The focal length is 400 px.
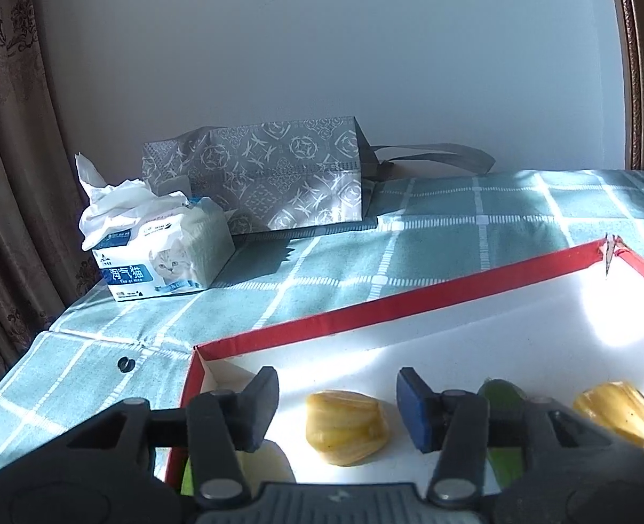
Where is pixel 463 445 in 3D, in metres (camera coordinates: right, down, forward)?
(0.029, 0.037, 0.072)

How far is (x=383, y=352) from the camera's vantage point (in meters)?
0.249

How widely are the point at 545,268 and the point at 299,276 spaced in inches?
8.63

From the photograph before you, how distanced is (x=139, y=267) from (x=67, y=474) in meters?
0.357

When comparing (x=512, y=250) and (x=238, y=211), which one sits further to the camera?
(x=238, y=211)

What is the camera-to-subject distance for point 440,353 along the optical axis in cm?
23.7

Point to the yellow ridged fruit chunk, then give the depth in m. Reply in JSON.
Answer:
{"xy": [346, 432], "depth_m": 0.179}

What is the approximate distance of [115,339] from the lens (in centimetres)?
34.5

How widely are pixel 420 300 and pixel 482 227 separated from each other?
0.171 metres

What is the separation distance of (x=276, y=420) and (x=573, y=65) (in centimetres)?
69.5

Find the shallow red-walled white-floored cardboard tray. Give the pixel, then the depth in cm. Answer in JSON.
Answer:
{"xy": [404, 305], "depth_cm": 25.5}

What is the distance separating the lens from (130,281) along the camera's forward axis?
1.293 feet

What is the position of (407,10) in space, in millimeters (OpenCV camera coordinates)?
(140, -429, 570)

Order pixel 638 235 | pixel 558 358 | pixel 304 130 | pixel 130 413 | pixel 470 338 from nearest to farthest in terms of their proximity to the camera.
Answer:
1. pixel 130 413
2. pixel 558 358
3. pixel 470 338
4. pixel 638 235
5. pixel 304 130

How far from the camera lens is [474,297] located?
0.844 feet

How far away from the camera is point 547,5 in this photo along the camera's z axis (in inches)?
19.01

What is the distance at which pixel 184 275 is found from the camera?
1.256 feet

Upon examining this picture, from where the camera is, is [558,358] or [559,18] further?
[559,18]

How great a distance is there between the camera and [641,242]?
0.966 ft
